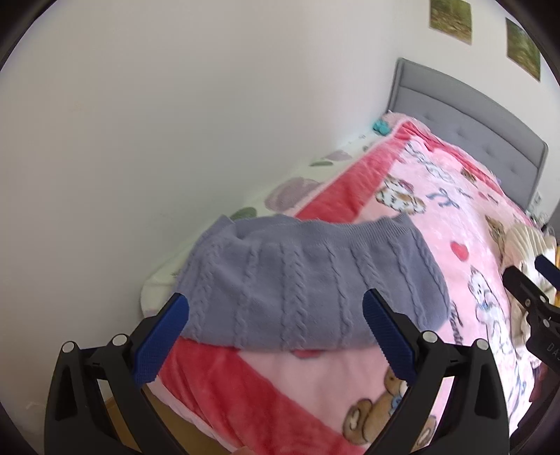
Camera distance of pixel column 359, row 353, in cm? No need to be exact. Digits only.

31

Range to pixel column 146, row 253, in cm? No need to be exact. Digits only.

43

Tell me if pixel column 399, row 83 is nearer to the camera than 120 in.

Yes.

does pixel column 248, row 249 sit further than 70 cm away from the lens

No.

